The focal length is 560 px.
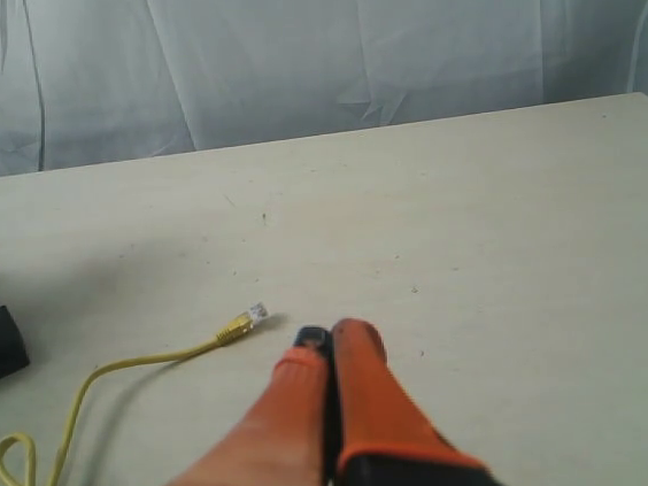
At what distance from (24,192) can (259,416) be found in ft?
2.20

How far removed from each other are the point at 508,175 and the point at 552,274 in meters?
0.15

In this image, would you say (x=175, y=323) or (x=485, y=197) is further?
(x=485, y=197)

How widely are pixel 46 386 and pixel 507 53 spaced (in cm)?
61.3

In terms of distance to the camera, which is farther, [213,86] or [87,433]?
[213,86]

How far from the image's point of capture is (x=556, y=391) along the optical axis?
1.092 feet

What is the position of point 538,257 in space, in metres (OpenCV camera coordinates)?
(0.164, 0.011, 0.434)

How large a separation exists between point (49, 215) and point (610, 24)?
0.68 meters

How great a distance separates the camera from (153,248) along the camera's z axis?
52.0cm

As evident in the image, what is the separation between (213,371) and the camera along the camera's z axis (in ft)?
1.26

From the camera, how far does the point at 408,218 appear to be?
0.50 metres

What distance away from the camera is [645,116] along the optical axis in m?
0.61

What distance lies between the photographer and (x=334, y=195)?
1.829ft

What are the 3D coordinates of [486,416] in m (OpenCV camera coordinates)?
(0.092, 0.098, 0.325)

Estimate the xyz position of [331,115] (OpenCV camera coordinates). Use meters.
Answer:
(0.010, -0.169, 0.744)

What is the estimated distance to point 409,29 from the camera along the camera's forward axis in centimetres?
68.0

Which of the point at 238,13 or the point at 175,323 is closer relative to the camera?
the point at 175,323

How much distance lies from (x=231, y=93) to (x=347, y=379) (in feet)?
2.23

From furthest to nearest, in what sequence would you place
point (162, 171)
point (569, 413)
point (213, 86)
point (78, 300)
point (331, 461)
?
point (213, 86) → point (162, 171) → point (78, 300) → point (569, 413) → point (331, 461)

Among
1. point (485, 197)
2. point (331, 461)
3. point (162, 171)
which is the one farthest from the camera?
point (162, 171)

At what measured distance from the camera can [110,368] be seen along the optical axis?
1.230ft

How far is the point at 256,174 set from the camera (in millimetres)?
619

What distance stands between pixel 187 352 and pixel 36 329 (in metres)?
0.14
